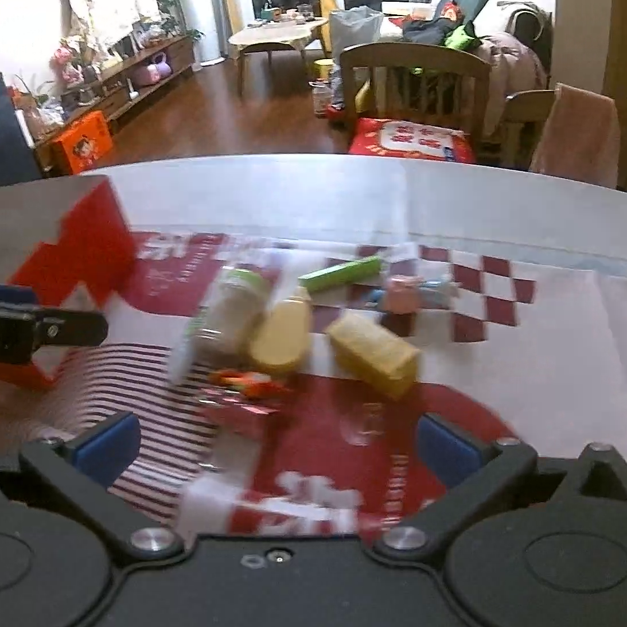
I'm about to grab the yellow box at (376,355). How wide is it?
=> 40 mm.
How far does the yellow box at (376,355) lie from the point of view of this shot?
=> 290 mm.
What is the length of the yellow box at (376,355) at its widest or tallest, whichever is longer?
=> 76 mm.
